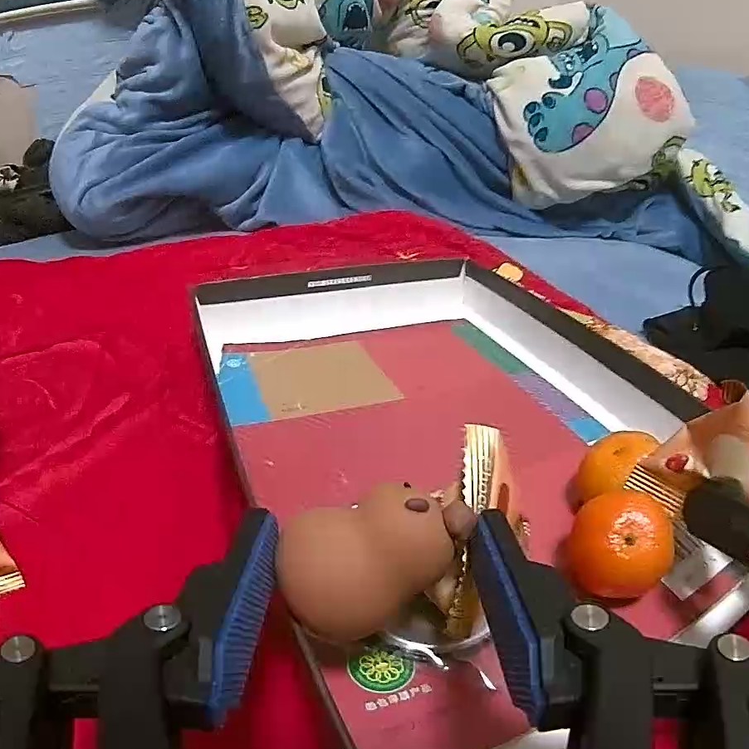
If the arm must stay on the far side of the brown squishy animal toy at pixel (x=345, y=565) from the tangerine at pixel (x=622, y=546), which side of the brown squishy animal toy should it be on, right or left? left
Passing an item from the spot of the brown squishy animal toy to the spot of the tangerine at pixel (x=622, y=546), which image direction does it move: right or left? right
